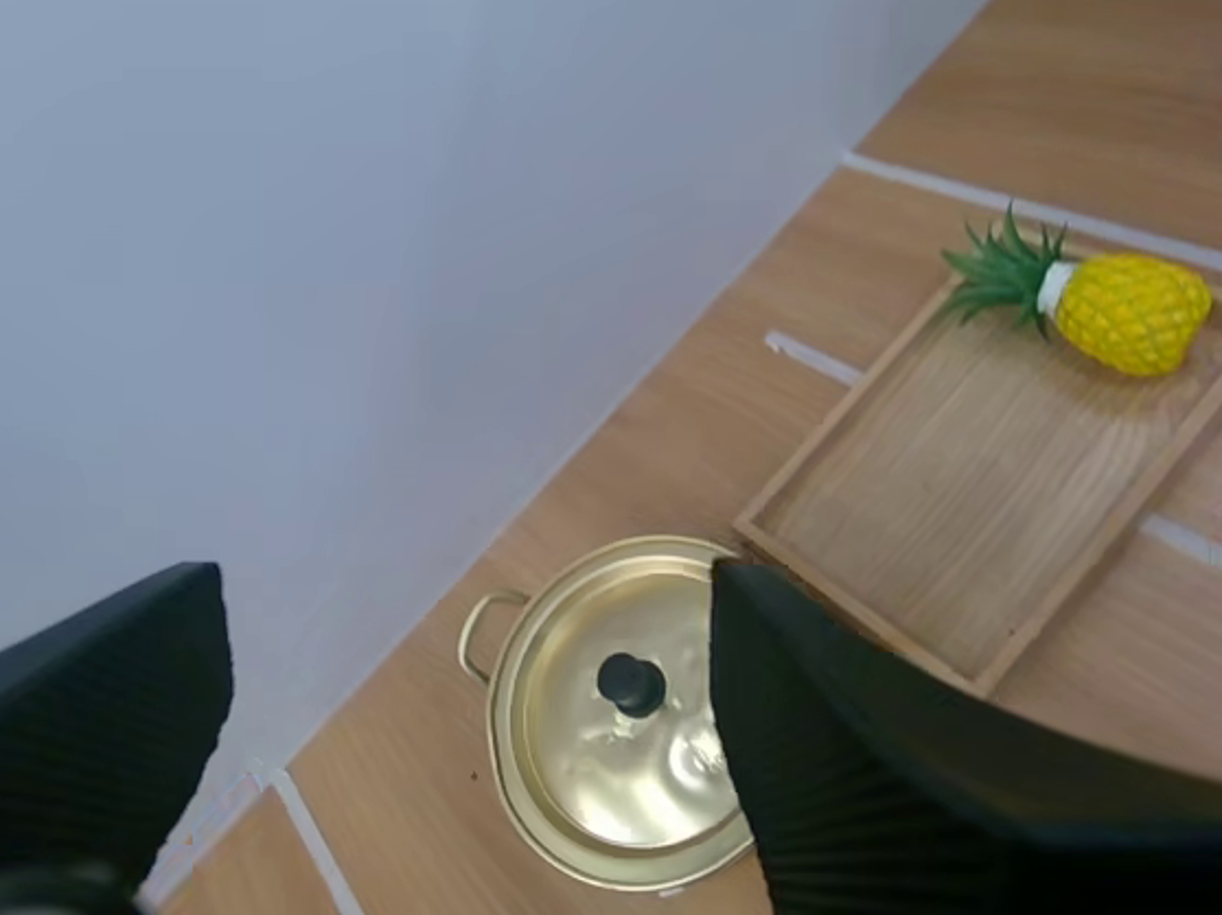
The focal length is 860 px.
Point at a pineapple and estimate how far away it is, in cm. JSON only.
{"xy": [1135, 311], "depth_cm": 42.7}
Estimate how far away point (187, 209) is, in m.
0.388
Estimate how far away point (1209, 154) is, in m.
0.527
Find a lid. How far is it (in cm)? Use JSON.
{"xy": [603, 738], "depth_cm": 41.3}
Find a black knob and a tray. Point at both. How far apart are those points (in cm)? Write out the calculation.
Black knob: at (633, 684), depth ≈ 39.5 cm
Tray: at (988, 465), depth ≈ 47.1 cm
Offset in the image plane ≈ 22.4 cm
Depth offset = 47.1 − 39.5 = 7.6 cm
Total distance = √(offset in the image plane² + depth offset²) = √(22.4² + 7.6²) = 23.7 cm
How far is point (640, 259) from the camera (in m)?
0.581
